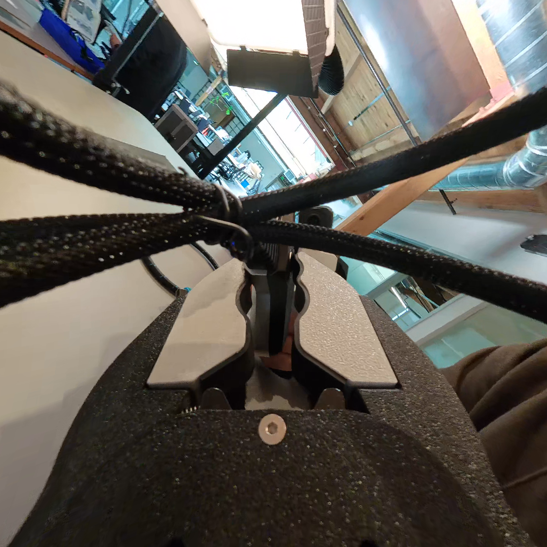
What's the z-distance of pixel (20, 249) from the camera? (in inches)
1.7 inches
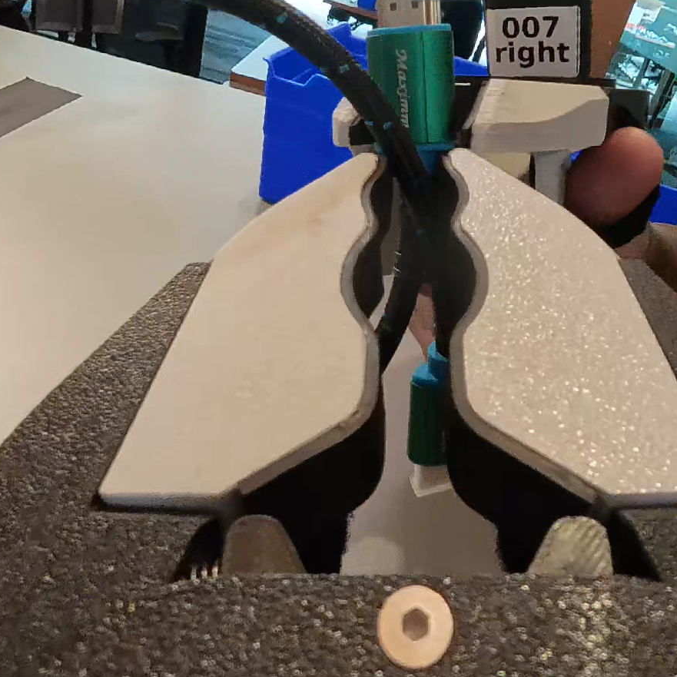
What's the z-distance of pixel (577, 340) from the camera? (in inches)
3.1 inches
